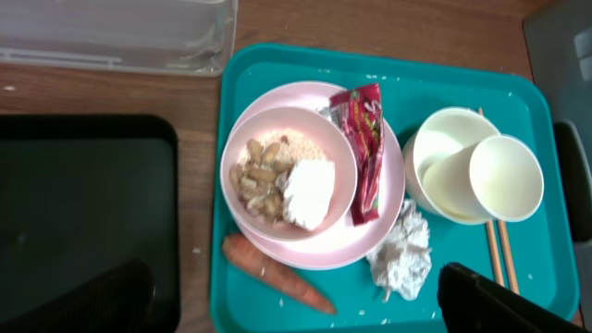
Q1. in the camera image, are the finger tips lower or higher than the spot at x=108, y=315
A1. Higher

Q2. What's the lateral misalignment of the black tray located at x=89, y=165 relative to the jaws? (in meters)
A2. 0.187 meters to the left

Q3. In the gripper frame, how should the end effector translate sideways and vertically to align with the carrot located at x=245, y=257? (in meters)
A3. 0.045 meters to the left, then 0.112 meters down

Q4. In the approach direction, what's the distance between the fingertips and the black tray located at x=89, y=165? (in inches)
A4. ~6.7 inches

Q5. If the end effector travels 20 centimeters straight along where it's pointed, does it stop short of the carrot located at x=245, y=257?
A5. No

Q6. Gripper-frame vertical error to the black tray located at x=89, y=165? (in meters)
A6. 0.044 meters down

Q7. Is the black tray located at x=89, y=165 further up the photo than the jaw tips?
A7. Yes

